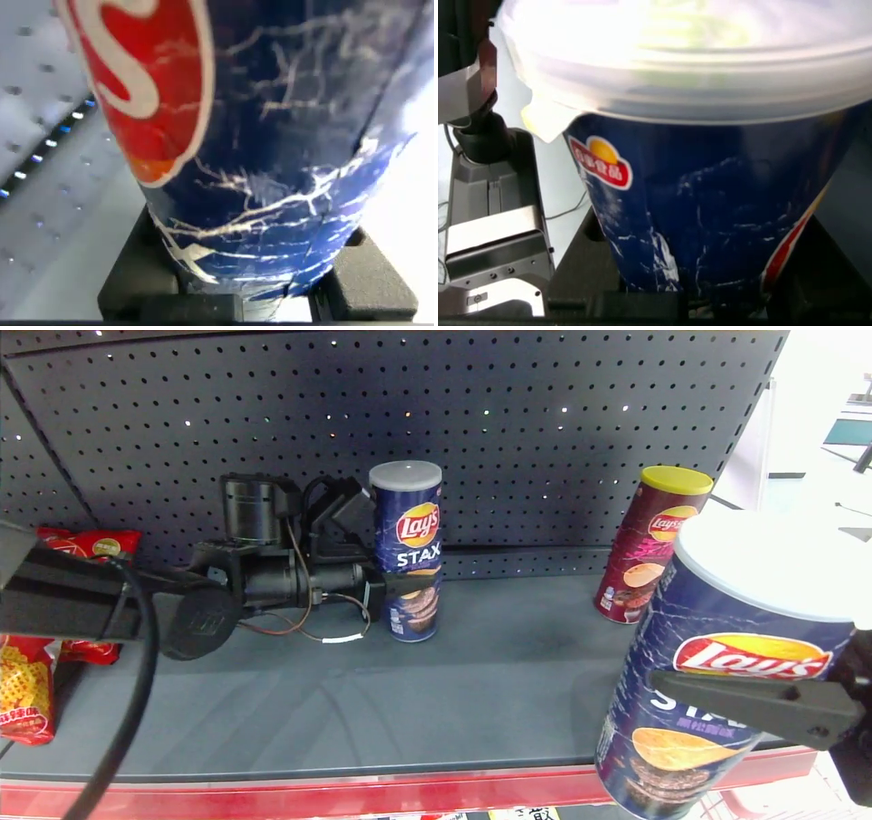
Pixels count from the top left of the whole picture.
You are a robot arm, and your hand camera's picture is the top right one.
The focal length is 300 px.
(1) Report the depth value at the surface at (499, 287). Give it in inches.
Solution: 17.2in
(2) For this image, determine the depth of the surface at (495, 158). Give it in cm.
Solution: 55.7cm
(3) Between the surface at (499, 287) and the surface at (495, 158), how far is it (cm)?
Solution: 23.3cm
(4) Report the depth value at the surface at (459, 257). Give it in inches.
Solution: 17.9in
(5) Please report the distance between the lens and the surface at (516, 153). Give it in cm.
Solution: 58.2cm
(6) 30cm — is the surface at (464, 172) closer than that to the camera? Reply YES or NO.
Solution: NO
